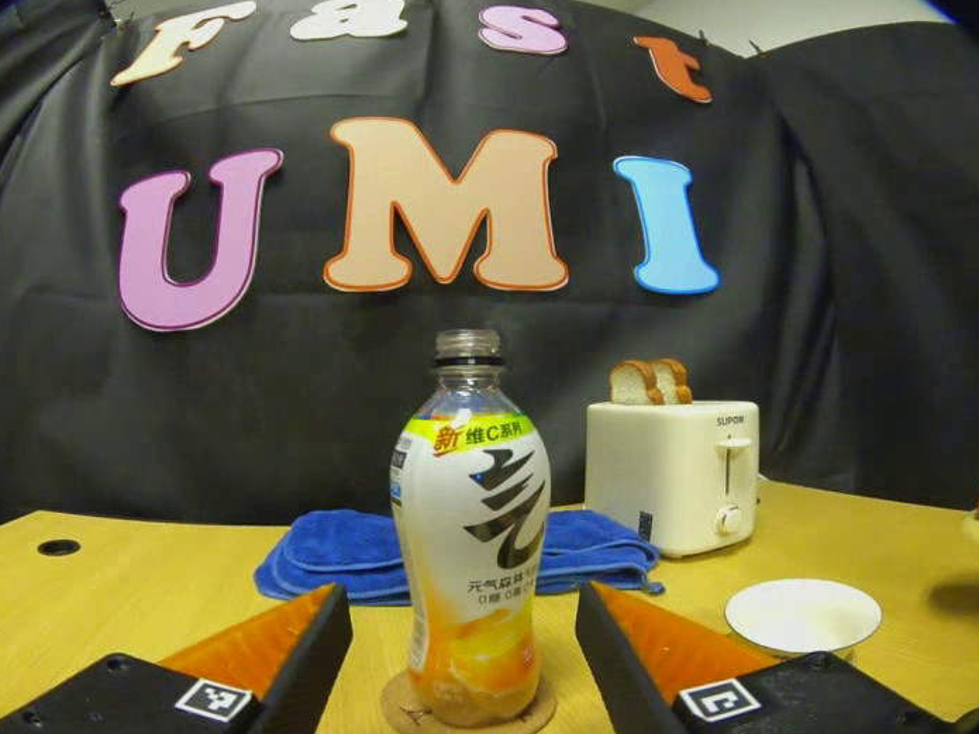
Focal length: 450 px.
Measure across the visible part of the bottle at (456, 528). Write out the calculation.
Physical size: about 5.7 cm
Opposite edges: (396, 528), (544, 528)
Size in pixels = 544 - 396 = 148 px
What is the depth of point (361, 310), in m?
0.603
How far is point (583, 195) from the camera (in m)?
0.682
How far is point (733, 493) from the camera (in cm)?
36.5
